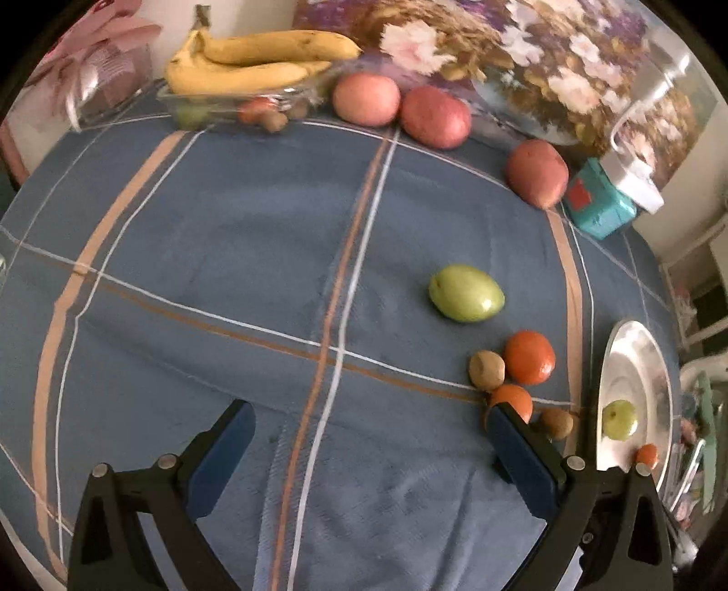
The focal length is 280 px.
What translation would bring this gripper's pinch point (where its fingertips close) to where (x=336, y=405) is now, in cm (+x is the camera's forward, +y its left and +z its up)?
(2.4, 1.8, -1.5)

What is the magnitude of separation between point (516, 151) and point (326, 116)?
21.4 centimetres

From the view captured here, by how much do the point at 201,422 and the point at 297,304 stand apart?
3.71 inches

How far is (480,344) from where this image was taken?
0.19 m

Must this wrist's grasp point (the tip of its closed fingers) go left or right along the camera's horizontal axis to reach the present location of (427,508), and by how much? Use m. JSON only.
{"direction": "right", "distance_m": 0.037}

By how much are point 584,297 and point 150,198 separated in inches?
16.90

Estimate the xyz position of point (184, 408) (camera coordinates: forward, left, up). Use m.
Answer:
(0.134, 0.109, -0.053)

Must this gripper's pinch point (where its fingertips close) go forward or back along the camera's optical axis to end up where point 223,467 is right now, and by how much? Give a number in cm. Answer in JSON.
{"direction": "back", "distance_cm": 5.8}

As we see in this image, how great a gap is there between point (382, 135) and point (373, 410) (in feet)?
0.86

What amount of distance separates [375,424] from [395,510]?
5.7cm

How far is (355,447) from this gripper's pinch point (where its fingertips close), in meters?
0.04

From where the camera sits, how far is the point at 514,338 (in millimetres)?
175

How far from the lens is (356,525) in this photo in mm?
132

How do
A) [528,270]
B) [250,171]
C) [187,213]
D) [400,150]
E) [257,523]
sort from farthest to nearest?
1. [400,150]
2. [528,270]
3. [250,171]
4. [187,213]
5. [257,523]

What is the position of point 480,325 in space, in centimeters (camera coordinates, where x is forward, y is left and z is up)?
(19.2, -8.2, -0.4)

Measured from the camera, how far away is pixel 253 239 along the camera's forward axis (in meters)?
0.18

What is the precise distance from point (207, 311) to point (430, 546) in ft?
0.69

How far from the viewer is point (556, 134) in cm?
24.7

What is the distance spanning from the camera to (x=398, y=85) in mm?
248

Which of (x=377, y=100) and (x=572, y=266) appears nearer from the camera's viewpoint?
(x=377, y=100)

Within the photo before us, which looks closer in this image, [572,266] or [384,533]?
[384,533]

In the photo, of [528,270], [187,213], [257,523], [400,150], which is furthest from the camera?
[400,150]

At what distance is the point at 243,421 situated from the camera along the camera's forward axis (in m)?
0.09

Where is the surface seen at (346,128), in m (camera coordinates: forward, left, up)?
(0.240, 0.023, 0.198)

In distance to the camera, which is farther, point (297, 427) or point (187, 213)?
point (187, 213)

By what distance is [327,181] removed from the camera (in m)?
0.21

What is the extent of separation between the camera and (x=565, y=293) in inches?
8.72
